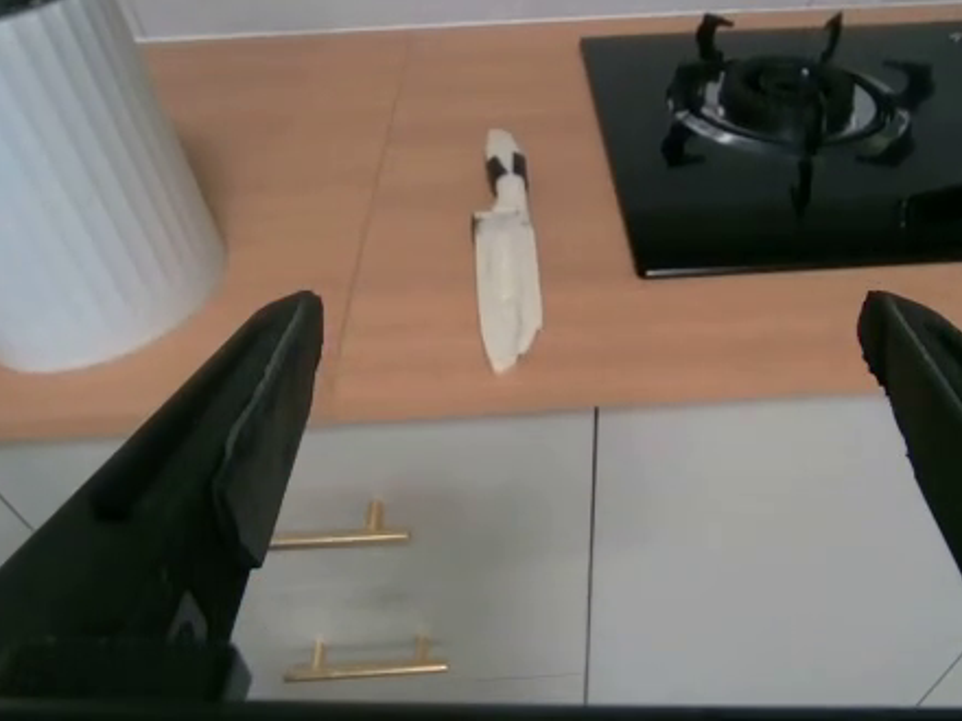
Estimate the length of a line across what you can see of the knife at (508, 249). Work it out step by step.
Real span ≈ 3.9 cm
Endpoints: (475, 253), (534, 247)
Apparent span = √((534 − 475)² + (253 − 247)²) = 59 px
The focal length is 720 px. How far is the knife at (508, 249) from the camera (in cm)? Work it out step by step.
Depth = focal length × real span ÷ apparent span = 720 × 3.9 ÷ 59 = 47.6 cm
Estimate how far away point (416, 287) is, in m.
0.457
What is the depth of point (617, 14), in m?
0.812
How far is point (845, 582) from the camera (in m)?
0.612
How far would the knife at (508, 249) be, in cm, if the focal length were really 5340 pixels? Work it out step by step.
Depth = focal length × real span ÷ apparent span = 5340 × 3.9 ÷ 59 = 353.0 cm
